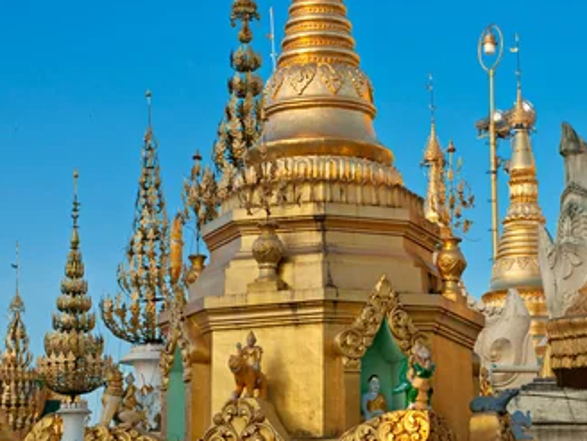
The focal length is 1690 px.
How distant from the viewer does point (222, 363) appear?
547 inches

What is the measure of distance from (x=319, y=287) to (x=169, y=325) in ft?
7.92

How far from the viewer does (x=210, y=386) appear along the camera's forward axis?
46.1 feet

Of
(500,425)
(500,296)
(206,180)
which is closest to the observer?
(500,425)

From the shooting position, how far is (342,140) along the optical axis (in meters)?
15.0

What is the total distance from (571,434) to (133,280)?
10346mm

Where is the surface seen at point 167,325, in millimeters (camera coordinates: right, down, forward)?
(-1185, 983, 15942)

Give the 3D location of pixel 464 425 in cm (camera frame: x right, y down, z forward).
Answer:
(143, 172, 1421)

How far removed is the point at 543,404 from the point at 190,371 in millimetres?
7874

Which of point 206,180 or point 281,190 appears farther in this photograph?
point 206,180

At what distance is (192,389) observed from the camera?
14.2 meters

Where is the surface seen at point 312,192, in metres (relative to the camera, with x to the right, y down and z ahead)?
(0.16, -0.24, 14.45)

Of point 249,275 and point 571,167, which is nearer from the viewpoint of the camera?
point 249,275

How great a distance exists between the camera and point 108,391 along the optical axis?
1576cm

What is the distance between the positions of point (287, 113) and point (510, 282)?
18730 millimetres

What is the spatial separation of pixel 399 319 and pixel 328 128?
7.79 ft

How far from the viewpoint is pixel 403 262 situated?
46.9 feet

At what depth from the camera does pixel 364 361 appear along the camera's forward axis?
13.5 metres

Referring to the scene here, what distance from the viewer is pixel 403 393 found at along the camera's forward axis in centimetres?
1333

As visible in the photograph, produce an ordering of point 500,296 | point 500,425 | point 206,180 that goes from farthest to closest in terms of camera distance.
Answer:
1. point 500,296
2. point 206,180
3. point 500,425

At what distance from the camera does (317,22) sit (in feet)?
51.4

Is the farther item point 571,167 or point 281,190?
point 571,167

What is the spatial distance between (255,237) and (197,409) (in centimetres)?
155
